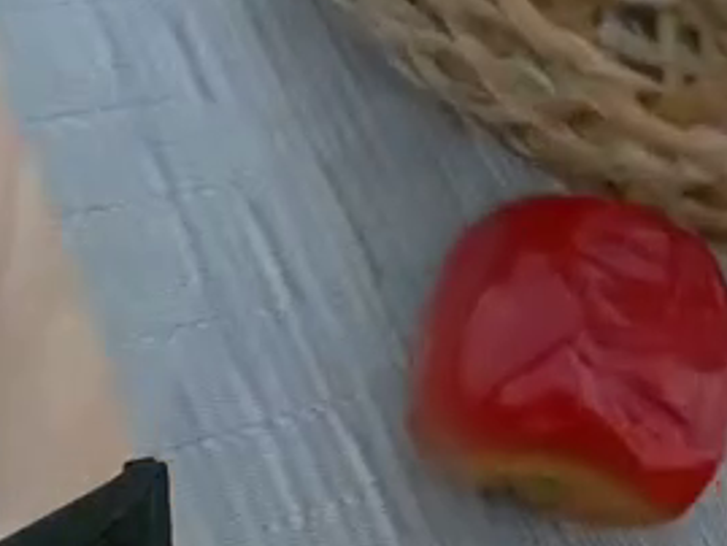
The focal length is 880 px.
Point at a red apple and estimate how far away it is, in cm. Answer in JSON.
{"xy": [582, 331], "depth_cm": 14.5}
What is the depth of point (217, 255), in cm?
18.6
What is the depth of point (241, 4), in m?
0.217
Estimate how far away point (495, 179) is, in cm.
21.7
